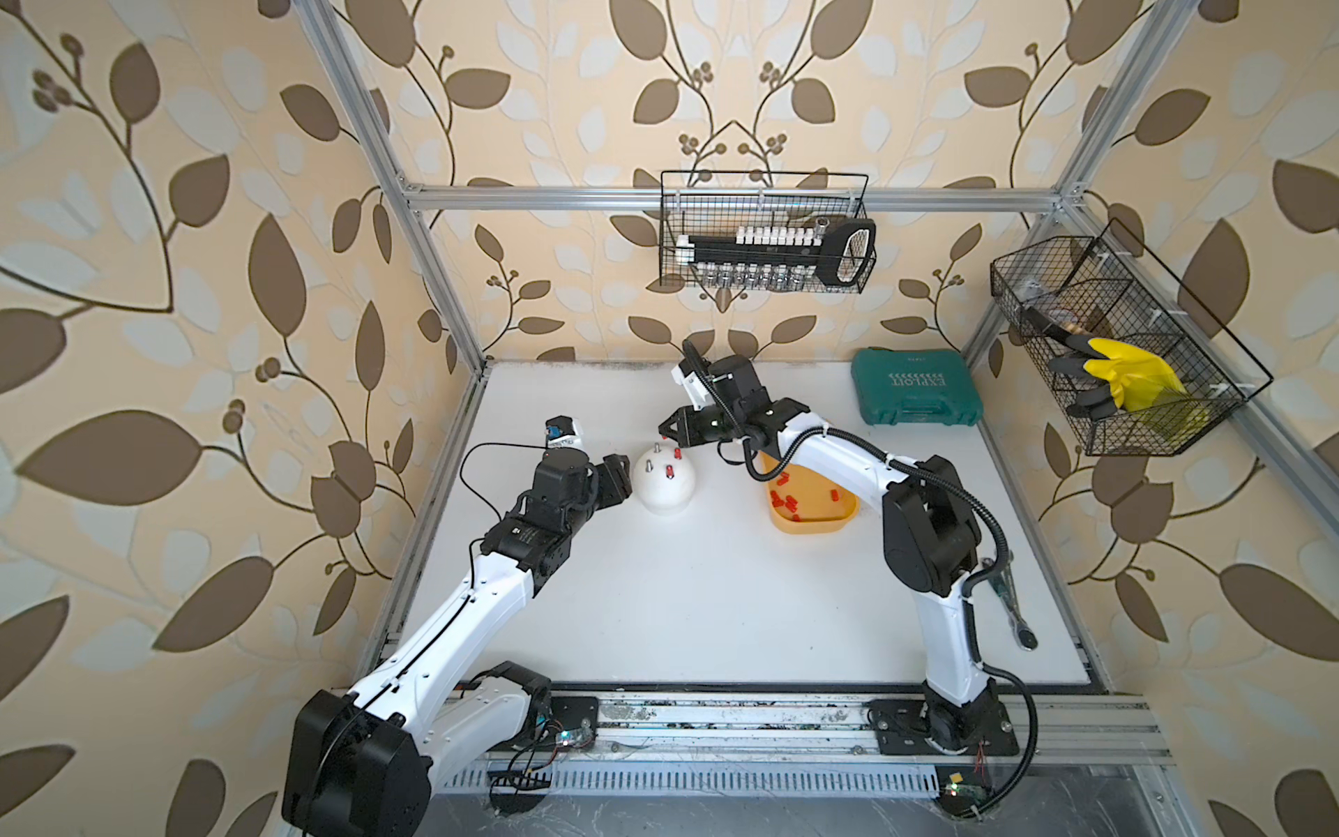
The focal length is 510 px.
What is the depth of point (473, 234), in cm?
101.4
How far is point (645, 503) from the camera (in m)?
0.961
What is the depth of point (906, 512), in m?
0.528
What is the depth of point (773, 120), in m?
0.852
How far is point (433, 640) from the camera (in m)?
0.464
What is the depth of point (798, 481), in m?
1.016
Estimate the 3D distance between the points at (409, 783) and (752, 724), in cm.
50.5
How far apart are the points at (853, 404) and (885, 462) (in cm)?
60.5
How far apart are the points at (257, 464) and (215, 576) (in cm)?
13.4
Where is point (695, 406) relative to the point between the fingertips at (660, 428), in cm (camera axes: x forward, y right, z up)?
-8.4, 6.2, 3.8
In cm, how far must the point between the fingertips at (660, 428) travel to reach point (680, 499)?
13.4
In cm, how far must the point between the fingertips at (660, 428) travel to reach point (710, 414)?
13.6
